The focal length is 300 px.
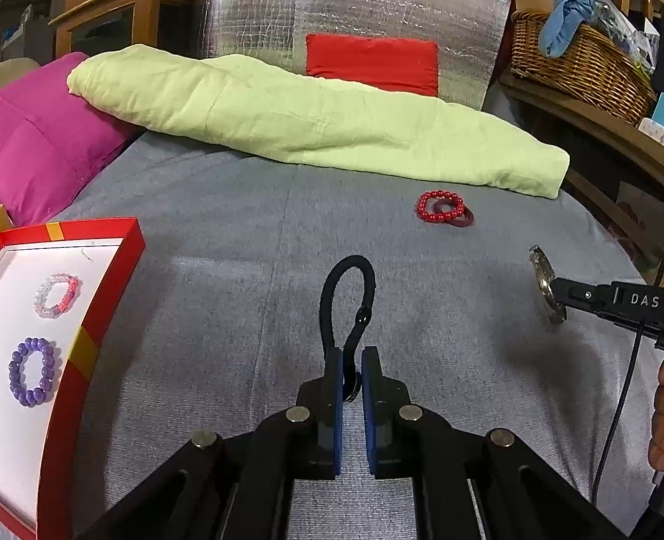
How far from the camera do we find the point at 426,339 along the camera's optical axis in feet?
0.643

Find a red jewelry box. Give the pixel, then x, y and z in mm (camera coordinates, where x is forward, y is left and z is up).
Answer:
(104, 280), at (164, 159, -6)

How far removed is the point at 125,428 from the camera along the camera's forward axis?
4.82 inches

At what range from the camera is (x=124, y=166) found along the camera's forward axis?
340 mm

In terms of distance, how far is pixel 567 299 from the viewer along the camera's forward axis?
17.2cm

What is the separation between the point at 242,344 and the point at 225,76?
0.365 m

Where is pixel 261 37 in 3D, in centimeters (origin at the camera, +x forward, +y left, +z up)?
(71.0, 23.0, 73.1)

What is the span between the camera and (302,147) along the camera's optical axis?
0.378m

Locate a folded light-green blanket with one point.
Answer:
(298,120)

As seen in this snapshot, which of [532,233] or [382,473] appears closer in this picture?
[382,473]

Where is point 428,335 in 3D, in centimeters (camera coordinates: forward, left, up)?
(19.8, -6.7, -4.6)

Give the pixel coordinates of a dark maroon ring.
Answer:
(464, 219)

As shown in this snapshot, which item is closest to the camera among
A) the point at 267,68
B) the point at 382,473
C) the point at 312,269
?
the point at 382,473

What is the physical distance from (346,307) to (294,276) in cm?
4.9

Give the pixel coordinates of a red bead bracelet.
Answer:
(439,208)

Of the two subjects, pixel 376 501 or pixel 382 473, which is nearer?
pixel 382 473

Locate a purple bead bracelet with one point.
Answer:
(34, 373)

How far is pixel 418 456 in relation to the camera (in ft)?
0.187

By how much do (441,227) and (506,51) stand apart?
86.9 centimetres

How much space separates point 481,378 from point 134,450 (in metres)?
0.220

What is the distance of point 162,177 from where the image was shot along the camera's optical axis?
12.99 inches

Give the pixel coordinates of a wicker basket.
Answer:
[585,66]

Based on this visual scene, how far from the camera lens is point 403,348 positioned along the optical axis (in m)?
0.189
